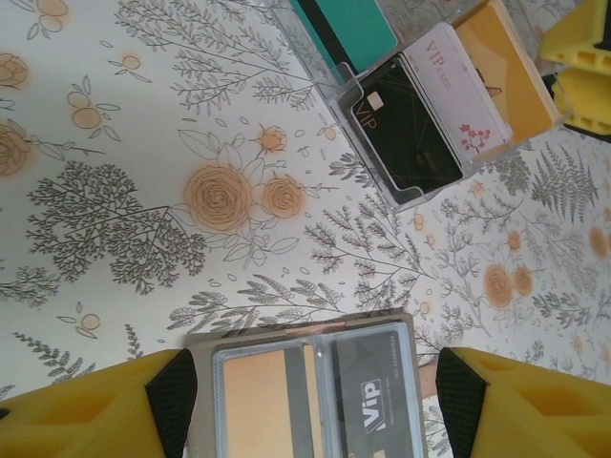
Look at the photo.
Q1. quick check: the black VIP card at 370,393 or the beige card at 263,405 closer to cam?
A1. It's the beige card.

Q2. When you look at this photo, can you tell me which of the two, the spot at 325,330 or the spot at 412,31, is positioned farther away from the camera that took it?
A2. That's the spot at 412,31.

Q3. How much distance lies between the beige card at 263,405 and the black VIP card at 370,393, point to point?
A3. Roughly 2.9 inches in a straight line.

